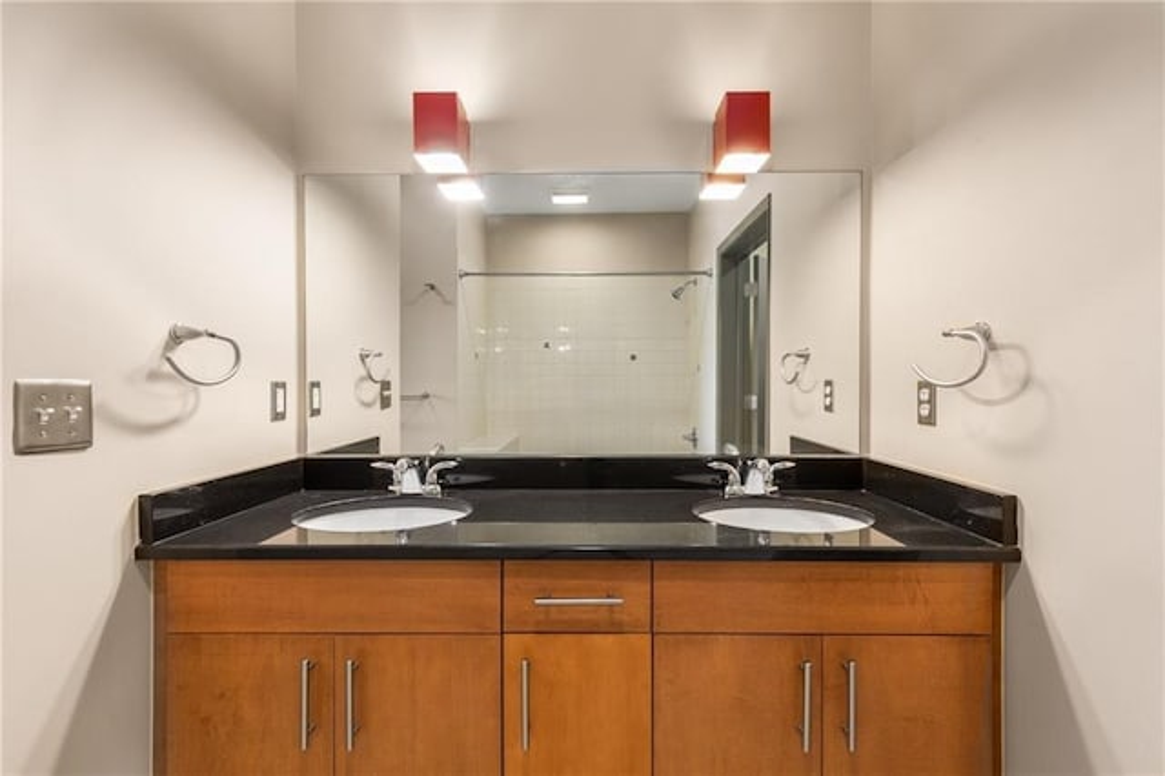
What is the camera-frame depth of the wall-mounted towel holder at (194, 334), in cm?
123.8
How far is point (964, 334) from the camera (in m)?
1.190
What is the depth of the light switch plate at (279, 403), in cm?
164.1
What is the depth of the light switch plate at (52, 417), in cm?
96.6
